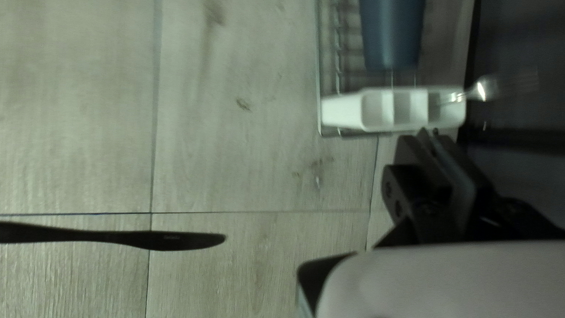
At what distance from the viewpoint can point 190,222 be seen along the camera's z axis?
437 millimetres

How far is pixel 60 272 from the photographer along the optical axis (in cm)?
38.5

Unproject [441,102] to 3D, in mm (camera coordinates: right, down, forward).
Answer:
(195, -69, 460)

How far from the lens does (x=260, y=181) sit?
46.7 centimetres

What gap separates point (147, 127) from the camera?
0.404 metres

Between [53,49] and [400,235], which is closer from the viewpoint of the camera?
[400,235]

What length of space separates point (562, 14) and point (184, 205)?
570 mm

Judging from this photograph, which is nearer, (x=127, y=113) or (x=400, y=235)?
(x=400, y=235)

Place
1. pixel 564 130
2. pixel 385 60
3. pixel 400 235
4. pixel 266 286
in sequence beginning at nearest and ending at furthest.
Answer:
pixel 400 235 → pixel 385 60 → pixel 266 286 → pixel 564 130

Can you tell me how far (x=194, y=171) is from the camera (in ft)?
1.415

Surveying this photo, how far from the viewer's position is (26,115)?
35.6 cm

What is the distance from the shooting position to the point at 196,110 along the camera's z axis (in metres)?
0.424

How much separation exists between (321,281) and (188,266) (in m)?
0.380

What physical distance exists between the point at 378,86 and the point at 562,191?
12.22 inches

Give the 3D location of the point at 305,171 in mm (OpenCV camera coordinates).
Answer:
(30, 16, 492)

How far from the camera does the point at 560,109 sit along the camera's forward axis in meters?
0.543

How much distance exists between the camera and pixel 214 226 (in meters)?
0.449

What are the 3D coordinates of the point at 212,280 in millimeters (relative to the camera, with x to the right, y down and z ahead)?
(-87, 150, 456)

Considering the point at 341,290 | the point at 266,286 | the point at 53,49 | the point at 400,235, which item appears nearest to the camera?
the point at 341,290

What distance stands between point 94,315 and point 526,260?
1.443 ft

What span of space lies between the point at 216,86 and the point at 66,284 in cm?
26.9

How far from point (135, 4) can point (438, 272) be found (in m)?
0.402

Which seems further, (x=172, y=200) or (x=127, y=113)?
(x=172, y=200)
